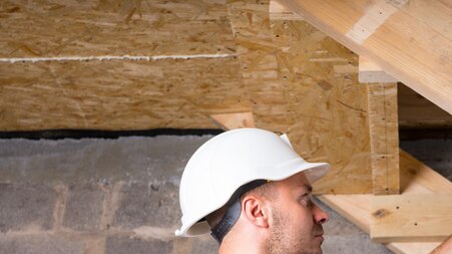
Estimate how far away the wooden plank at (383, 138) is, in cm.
331.1
